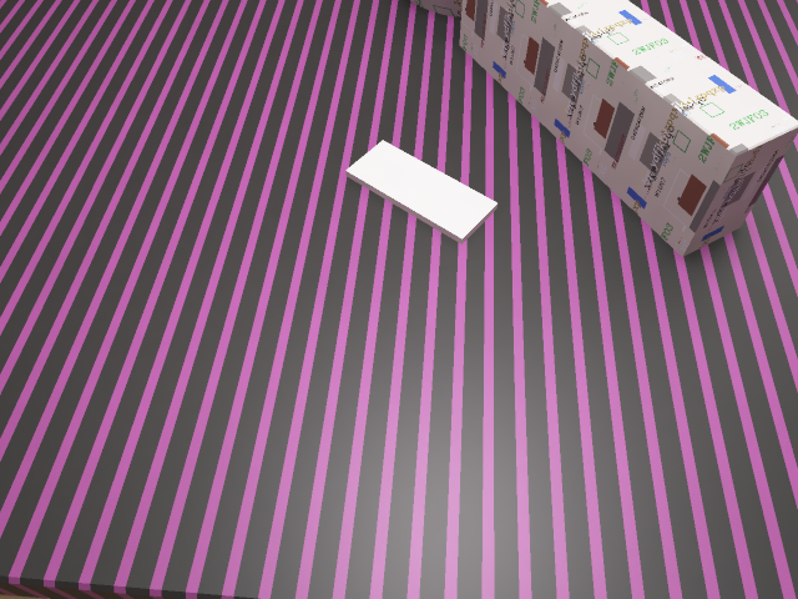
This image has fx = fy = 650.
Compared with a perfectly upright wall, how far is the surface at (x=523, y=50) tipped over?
~0°
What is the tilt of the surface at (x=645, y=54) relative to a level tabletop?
~0°
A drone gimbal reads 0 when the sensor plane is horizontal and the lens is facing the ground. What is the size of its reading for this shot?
~36°
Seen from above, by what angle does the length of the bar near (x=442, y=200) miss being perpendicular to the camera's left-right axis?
~49°
